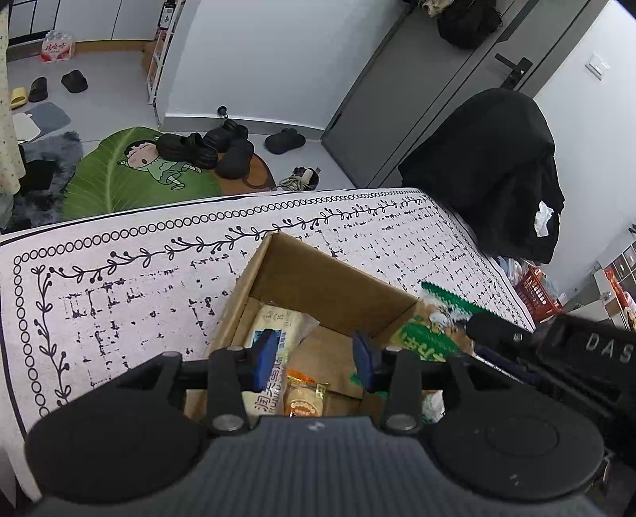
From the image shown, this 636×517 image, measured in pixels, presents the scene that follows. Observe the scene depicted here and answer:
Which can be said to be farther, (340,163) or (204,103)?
(340,163)

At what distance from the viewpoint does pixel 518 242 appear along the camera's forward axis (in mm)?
644

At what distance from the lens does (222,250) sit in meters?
0.318

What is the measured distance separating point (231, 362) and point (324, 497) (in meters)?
0.058

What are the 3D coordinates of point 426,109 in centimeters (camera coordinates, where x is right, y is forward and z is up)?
(49.4, 111.1, 69.1)

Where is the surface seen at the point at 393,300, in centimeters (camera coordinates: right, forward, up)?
(7.2, 26.5, -3.3)

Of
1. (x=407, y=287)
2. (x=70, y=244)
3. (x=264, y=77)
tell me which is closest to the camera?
(x=70, y=244)

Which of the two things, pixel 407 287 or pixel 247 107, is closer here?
pixel 407 287

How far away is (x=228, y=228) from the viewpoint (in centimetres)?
33.6

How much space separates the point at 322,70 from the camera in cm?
120.8

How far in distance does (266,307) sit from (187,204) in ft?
0.535

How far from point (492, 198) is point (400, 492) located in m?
0.663

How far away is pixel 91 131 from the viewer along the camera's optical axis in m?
0.871

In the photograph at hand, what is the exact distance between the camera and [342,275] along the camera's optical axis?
0.256 m

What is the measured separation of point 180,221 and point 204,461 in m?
0.301

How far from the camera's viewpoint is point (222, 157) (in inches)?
42.04

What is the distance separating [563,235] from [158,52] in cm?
191.3

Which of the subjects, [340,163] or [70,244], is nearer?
[70,244]

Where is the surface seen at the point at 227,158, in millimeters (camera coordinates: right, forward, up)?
(-341, 1067, 419)

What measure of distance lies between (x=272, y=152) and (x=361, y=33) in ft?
2.481

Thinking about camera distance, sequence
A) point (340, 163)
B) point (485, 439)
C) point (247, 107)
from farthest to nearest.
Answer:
1. point (340, 163)
2. point (247, 107)
3. point (485, 439)

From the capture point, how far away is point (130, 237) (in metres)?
0.262

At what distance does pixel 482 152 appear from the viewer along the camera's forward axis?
0.535 meters
